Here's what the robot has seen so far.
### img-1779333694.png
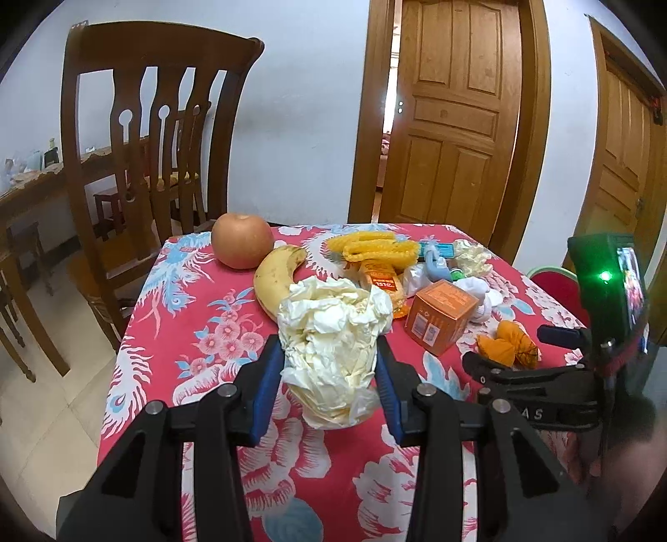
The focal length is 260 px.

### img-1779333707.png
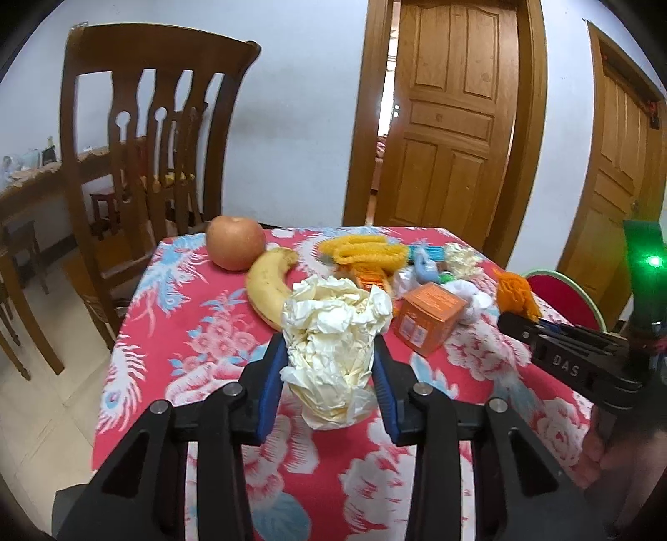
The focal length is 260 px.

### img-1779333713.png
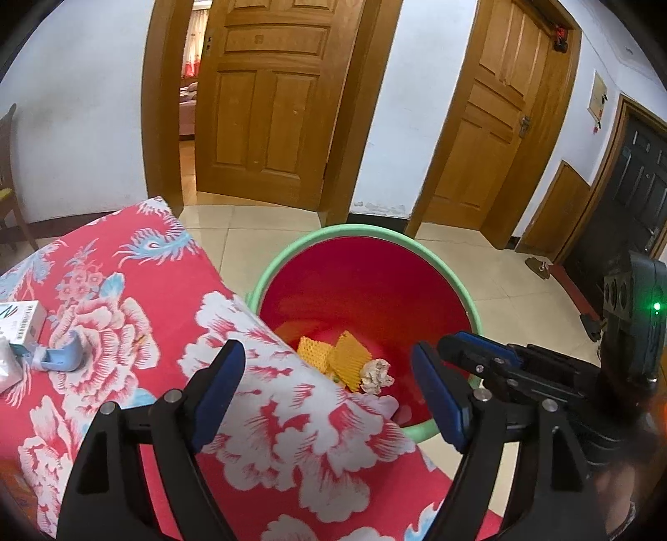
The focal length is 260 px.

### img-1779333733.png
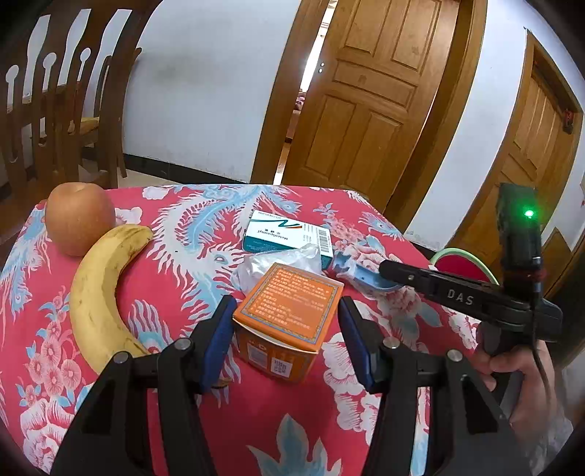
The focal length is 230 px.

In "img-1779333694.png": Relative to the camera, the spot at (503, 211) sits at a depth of 1227 millimetres.
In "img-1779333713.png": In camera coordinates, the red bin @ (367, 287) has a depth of 371 millimetres.
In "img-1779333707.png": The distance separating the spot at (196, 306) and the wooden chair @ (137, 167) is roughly 300 millimetres.
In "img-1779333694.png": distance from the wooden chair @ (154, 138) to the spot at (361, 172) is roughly 1095 millimetres
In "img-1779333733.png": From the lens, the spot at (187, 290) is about 165 millimetres away.
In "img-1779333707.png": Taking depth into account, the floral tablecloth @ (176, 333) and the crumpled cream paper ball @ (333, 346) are 176 millimetres apart.
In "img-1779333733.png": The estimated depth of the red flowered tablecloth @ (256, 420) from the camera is 103 millimetres.
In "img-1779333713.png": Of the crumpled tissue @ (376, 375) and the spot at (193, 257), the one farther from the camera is the crumpled tissue @ (376, 375).
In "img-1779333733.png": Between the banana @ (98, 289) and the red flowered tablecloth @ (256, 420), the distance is 129 millimetres.
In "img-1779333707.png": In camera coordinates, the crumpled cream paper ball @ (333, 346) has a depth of 106 millimetres.
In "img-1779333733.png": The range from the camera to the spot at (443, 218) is 1188 millimetres.
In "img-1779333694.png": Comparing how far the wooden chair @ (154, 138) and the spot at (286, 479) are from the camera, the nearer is the spot at (286, 479).
